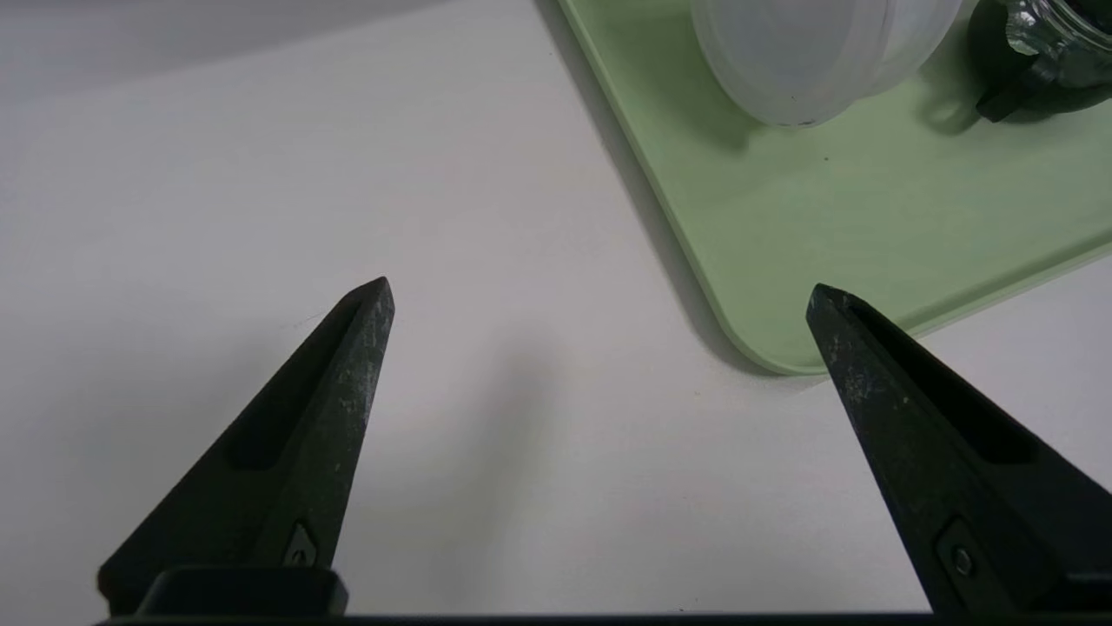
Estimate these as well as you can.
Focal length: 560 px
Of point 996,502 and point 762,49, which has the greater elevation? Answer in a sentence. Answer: It's point 996,502.
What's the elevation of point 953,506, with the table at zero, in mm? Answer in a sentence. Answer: It's 136mm up.
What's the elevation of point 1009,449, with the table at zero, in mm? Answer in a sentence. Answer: It's 138mm up.
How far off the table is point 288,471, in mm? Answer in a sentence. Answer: Its height is 132mm.
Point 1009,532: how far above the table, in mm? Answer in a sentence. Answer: It's 145mm up.
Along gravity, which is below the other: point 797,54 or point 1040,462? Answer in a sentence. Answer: Point 797,54 is lower.
